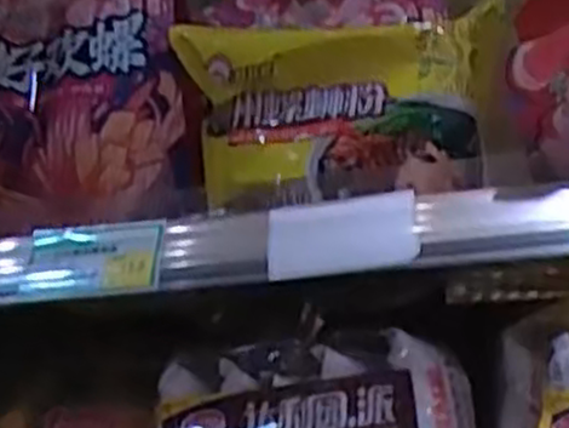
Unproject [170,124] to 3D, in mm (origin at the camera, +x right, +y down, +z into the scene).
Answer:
(-83, -65, 678)

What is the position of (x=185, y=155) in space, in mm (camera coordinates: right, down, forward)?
(-72, -42, 681)

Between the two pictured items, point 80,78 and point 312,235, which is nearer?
point 312,235

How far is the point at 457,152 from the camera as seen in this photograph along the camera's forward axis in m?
0.63

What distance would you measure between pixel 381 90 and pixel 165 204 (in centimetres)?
17.8

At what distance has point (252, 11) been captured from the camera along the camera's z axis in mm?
760

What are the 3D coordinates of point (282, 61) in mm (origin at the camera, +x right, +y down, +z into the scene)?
(-1, -106, 646)

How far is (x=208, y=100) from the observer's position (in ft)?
2.19

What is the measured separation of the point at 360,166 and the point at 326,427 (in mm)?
217

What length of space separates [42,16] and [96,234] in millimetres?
295

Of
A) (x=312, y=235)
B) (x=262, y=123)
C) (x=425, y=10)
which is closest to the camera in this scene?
(x=312, y=235)

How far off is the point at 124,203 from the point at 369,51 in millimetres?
207

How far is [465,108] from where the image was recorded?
2.088 feet

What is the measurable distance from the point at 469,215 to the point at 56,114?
354 millimetres

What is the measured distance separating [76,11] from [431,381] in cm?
40.4

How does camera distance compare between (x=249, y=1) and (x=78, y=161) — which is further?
(x=249, y=1)

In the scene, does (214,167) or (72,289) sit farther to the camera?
(214,167)

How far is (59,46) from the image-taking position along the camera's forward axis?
69.9 centimetres

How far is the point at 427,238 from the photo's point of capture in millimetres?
440

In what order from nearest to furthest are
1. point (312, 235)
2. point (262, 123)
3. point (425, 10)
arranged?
1. point (312, 235)
2. point (262, 123)
3. point (425, 10)

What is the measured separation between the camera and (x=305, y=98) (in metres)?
0.65

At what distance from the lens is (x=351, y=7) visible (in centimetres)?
75.6

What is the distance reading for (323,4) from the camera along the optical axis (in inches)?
29.92
